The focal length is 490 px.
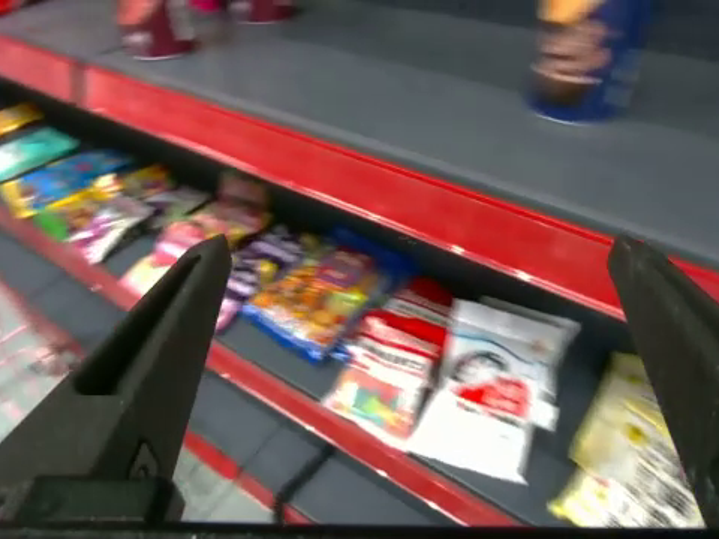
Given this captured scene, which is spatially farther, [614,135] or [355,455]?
[355,455]

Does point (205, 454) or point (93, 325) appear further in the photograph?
point (93, 325)

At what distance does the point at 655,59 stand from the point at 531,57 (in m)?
0.112

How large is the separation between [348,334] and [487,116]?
0.438m

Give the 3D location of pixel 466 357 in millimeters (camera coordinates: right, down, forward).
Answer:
(146, 119, 657)

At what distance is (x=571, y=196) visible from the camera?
28.6cm

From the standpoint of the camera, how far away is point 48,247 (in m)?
0.972

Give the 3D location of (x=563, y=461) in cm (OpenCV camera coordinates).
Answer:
(25.5, 23.9, 59.8)

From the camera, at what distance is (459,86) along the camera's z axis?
0.422 m

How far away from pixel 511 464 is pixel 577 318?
25.4cm

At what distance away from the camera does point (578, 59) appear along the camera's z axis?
0.323m

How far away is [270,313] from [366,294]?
14.9 centimetres

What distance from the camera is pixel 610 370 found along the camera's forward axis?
0.666m

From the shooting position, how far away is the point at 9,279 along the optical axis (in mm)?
1476

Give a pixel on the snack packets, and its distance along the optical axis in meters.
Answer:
(492,373), 0.638 meters

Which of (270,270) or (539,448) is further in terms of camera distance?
(270,270)

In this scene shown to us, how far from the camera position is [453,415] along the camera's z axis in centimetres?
62.1

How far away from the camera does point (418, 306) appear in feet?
2.544
